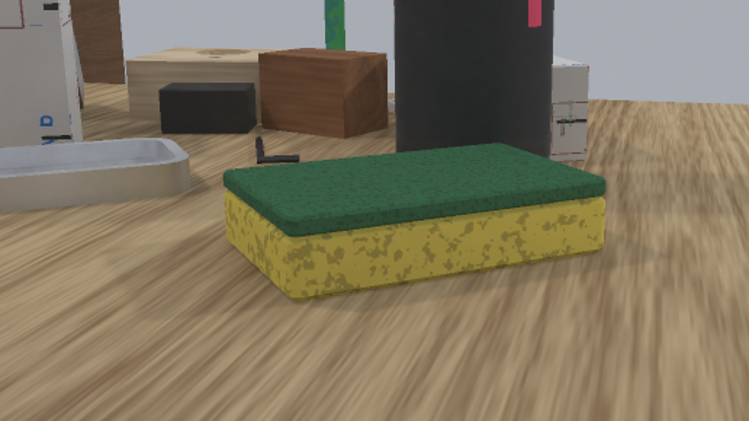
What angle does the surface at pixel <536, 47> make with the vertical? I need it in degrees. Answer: About 0°.
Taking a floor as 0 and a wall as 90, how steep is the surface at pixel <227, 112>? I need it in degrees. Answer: About 90°.
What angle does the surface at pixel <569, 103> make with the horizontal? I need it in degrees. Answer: About 90°.
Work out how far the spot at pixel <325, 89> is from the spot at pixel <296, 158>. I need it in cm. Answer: About 7 centimeters.
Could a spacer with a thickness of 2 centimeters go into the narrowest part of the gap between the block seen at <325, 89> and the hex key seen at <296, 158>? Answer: Yes.
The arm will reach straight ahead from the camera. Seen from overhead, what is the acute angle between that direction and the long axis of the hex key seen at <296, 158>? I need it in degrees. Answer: About 7°.
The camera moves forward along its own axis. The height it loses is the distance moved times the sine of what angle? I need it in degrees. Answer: About 15°.
